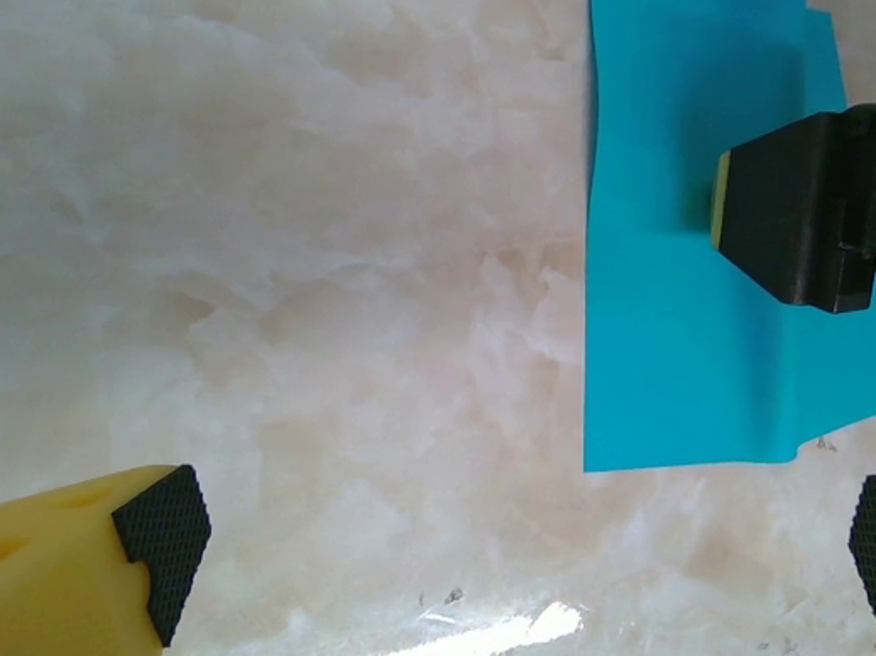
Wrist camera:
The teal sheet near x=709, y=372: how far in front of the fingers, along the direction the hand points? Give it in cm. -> 14.3
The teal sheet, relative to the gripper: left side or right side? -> right
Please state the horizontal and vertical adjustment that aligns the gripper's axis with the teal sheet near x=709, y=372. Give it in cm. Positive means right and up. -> (7.0, -7.9)
